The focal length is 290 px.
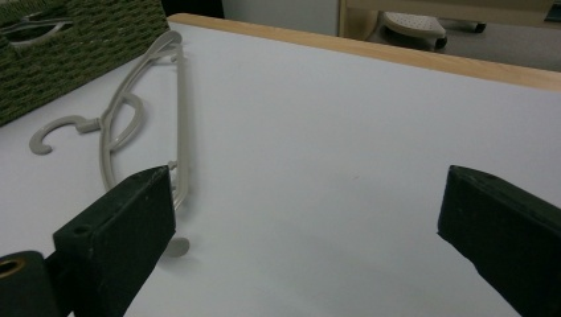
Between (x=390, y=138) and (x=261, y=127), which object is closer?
(x=390, y=138)

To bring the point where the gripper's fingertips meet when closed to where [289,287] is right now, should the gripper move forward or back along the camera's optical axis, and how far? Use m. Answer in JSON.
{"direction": "forward", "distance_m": 0.082}

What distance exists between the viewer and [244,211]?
241 millimetres

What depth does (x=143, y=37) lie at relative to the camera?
0.481 m

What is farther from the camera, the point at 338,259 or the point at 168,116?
the point at 168,116

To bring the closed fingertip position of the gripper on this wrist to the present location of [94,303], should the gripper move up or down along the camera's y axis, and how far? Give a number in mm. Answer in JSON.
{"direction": "down", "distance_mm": 22}

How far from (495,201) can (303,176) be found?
0.194 meters

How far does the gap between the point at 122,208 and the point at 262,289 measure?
15.1 cm

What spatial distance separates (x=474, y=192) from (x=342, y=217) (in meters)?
0.154

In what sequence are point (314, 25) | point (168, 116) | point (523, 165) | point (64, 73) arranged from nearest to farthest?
point (523, 165), point (168, 116), point (64, 73), point (314, 25)

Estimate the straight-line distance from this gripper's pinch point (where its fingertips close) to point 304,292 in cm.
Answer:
11.3

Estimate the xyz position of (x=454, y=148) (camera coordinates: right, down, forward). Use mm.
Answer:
(167, -10, 272)

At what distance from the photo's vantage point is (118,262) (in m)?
0.065

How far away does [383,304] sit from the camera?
0.181m

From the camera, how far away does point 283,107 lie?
34.4 cm

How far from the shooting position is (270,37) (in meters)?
0.527

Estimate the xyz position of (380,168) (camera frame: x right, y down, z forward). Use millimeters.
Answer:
(93, 8, 263)

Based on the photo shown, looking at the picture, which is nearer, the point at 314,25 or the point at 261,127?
the point at 261,127

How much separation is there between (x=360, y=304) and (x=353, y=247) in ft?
0.130

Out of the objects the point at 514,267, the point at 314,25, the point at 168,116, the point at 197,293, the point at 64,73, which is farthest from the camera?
the point at 314,25

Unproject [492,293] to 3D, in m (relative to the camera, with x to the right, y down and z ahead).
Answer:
(0.135, 0.085, 0.180)

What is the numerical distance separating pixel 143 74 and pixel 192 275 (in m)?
0.345

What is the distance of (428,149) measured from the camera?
274 millimetres

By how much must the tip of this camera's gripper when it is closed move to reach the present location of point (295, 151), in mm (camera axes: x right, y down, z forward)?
(7, -16, 176)

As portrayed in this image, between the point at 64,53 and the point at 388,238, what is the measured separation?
18.44 inches

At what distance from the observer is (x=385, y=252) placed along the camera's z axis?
20.5 cm

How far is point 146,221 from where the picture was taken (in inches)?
2.98
